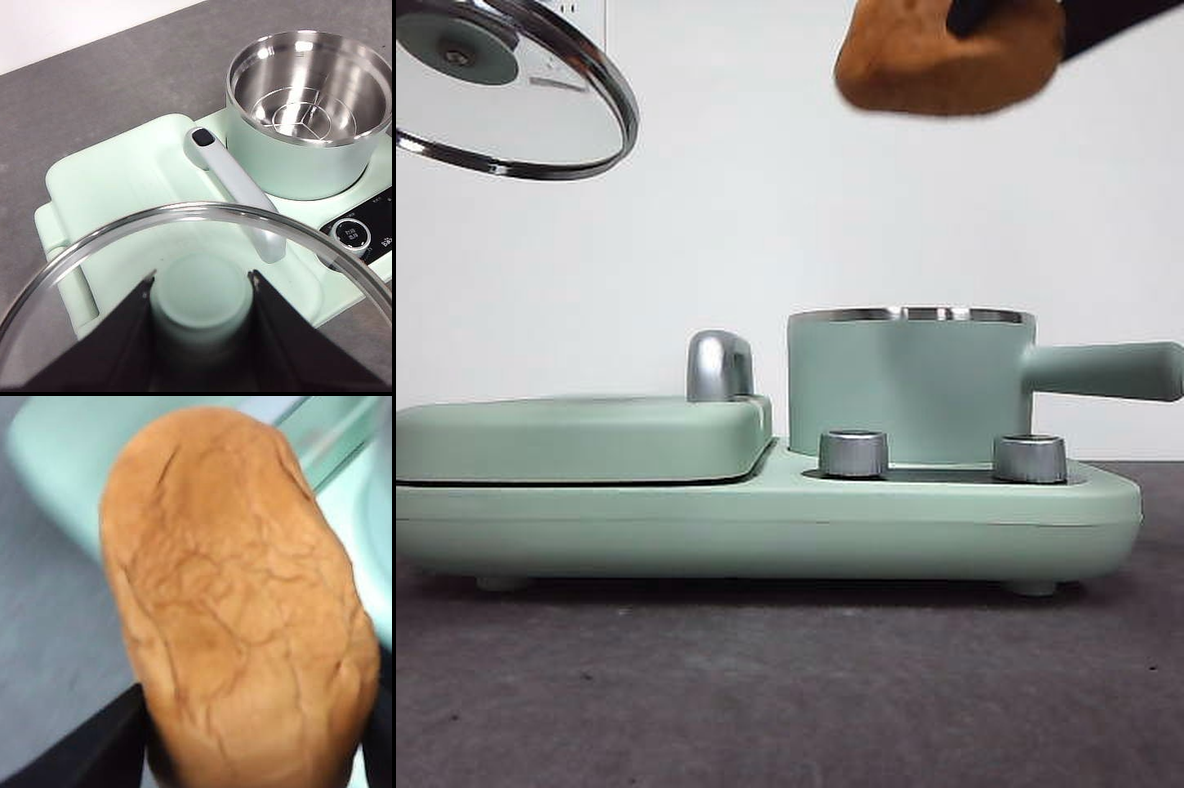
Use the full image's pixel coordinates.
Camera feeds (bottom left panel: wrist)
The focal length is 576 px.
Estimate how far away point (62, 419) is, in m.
0.355
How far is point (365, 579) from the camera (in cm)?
32.5
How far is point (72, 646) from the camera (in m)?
0.382
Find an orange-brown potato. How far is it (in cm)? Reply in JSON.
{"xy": [234, 617], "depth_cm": 10.5}
